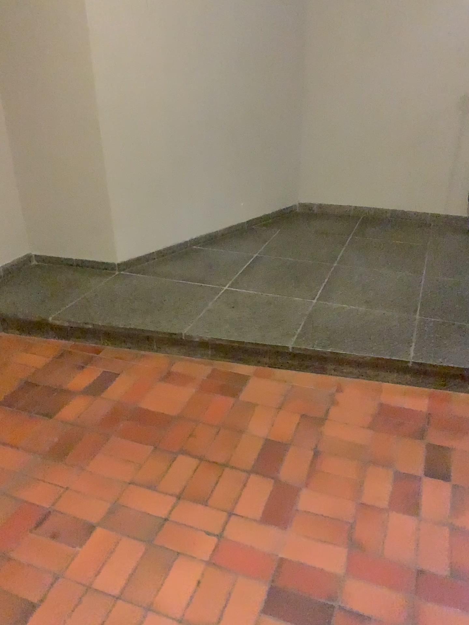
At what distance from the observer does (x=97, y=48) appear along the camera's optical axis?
2.81 metres

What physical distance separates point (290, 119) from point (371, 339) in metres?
2.27

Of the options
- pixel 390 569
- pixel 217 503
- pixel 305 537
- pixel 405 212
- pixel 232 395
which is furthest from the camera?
pixel 405 212

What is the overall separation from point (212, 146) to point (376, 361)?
6.51 feet

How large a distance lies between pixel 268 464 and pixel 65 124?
88.2 inches

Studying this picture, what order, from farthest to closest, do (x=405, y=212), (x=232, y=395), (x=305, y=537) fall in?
(x=405, y=212) > (x=232, y=395) > (x=305, y=537)

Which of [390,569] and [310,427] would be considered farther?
[310,427]

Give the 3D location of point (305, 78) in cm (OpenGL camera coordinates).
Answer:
(56, 178, -405)

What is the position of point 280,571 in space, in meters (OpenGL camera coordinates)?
(0.15, -0.82, -1.60)

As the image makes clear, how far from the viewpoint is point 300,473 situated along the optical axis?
6.48 feet

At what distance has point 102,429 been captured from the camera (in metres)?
2.21

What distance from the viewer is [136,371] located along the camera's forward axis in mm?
2600

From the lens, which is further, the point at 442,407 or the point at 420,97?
the point at 420,97

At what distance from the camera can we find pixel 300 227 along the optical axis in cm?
414

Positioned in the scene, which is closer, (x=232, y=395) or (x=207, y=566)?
(x=207, y=566)

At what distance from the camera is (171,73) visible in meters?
3.18

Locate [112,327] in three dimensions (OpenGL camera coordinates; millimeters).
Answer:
(-641, -114, -2748)

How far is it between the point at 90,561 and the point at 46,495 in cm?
35

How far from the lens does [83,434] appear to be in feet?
7.15

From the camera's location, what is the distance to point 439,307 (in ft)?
9.39

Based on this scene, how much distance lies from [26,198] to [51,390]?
4.71 ft

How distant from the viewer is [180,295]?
304cm

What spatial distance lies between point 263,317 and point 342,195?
2.03 meters
